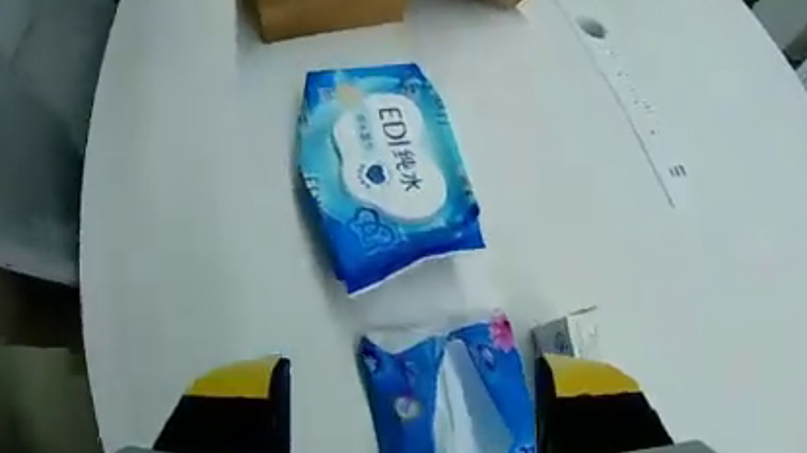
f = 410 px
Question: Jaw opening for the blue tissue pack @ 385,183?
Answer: Approximately 11.7 cm

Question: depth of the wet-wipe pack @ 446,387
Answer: Approximately 22.1 cm

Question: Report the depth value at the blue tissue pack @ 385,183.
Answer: Approximately 28.9 cm

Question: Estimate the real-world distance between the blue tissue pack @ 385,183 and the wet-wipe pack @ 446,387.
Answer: Approximately 14.4 cm

